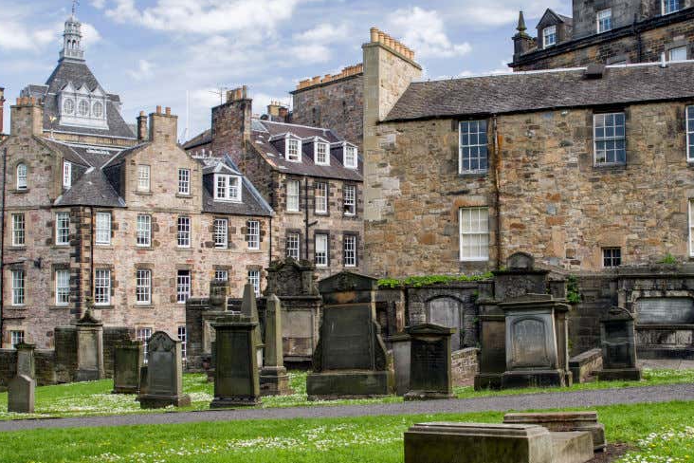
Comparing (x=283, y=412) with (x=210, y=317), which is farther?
(x=210, y=317)

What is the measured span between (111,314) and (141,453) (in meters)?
35.8

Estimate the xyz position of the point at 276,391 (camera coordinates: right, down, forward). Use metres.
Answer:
(-1.76, 4.00, 21.11)

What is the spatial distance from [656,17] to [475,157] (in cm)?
1554

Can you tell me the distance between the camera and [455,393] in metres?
17.8

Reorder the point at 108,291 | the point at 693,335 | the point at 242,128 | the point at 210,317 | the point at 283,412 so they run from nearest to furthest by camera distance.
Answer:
the point at 283,412
the point at 693,335
the point at 210,317
the point at 108,291
the point at 242,128

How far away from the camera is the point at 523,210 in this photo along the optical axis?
1251 inches

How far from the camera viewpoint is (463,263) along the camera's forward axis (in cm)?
3224

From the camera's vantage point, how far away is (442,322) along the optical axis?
28.5 metres

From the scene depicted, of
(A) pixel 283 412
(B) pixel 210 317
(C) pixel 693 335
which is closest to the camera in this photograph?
(A) pixel 283 412

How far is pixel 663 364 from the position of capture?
2230cm

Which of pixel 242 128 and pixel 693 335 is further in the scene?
pixel 242 128

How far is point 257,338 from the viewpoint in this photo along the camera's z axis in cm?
1931

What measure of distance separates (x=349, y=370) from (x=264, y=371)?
10.1 feet

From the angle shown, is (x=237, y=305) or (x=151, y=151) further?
(x=151, y=151)

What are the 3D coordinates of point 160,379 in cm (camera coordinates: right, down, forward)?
(-446, 358, 2048)

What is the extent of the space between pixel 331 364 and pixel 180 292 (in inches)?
1191

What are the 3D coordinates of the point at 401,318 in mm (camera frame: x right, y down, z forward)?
(1909, 3023, 29140)

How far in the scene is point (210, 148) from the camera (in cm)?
5764

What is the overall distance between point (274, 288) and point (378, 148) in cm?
811

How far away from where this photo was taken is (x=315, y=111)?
62583 mm

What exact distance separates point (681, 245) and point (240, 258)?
2787cm

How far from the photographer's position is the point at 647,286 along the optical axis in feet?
84.3
